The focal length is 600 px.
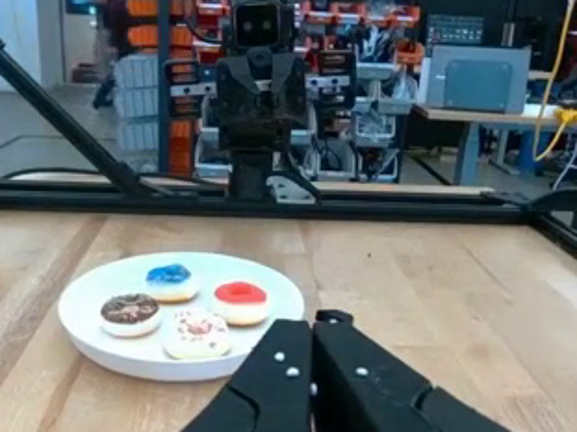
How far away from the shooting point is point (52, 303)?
1.676 feet

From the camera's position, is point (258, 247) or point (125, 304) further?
point (258, 247)

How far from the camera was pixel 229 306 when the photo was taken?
47.9cm

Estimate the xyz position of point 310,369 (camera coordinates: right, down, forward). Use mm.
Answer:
(3, 21, 81)

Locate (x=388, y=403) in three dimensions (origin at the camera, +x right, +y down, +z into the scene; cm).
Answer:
(1.2, 2.2, 7.1)

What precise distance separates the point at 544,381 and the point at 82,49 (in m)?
4.86

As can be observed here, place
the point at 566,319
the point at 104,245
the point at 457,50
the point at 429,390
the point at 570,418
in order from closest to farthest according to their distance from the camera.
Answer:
1. the point at 429,390
2. the point at 570,418
3. the point at 566,319
4. the point at 104,245
5. the point at 457,50

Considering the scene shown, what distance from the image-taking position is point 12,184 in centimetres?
80.9

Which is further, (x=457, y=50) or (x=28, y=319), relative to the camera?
(x=457, y=50)

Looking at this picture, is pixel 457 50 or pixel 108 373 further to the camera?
pixel 457 50

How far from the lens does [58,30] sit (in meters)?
4.67

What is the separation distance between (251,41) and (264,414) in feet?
1.82

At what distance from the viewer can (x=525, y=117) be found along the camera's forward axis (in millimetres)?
2412

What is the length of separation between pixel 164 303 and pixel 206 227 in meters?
0.23

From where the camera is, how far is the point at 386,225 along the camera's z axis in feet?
2.52

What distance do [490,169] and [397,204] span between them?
2994mm

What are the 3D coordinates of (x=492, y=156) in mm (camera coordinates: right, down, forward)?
(1234, -359, 3746)

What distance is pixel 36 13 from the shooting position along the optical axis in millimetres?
4569

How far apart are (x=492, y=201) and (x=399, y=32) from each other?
180.0cm

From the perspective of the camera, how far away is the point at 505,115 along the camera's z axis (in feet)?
8.01

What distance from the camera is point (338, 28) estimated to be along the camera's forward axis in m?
2.48

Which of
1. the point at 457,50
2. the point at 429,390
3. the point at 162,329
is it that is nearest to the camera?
the point at 429,390

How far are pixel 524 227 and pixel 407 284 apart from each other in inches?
10.93
